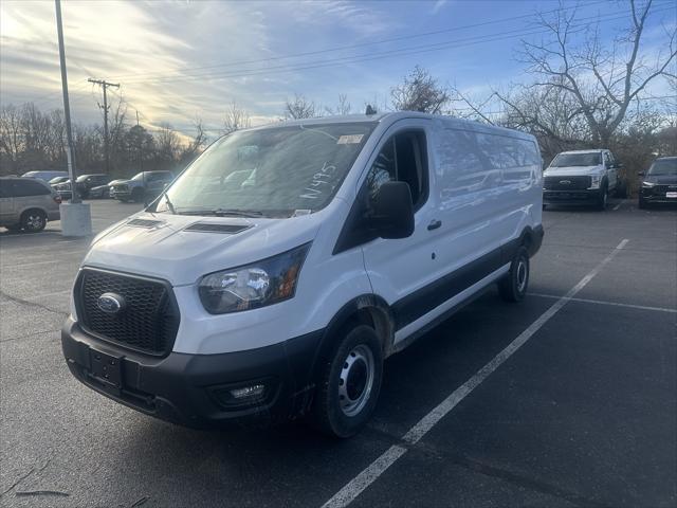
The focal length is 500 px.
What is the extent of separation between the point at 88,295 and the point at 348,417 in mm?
1855

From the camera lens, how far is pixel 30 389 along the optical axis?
14.0 feet

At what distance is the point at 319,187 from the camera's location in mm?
3367

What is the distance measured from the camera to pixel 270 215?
323 centimetres

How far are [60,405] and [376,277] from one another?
8.91ft

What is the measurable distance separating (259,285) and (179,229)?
83 cm

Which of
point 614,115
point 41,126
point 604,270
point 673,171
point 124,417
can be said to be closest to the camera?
point 124,417

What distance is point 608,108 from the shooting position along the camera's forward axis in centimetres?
2534

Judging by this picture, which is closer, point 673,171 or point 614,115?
point 673,171

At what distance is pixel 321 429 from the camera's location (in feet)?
10.4

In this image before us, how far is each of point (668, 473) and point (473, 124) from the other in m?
3.54

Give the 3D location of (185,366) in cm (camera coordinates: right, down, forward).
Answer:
(-80, 59, 262)

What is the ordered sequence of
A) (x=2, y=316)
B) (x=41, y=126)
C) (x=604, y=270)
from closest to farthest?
(x=2, y=316), (x=604, y=270), (x=41, y=126)

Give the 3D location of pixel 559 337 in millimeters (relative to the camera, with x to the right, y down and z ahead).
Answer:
(2330, 877, 5293)

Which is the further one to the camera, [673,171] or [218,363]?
[673,171]

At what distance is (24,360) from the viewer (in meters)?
4.95

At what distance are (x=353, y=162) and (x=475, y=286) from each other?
2.41m

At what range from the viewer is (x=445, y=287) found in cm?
451

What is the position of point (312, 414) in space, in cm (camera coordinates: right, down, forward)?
(-16, 99, 310)

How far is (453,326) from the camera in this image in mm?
5715

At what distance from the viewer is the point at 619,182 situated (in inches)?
875

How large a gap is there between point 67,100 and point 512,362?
15.0m

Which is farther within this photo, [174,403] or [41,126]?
[41,126]
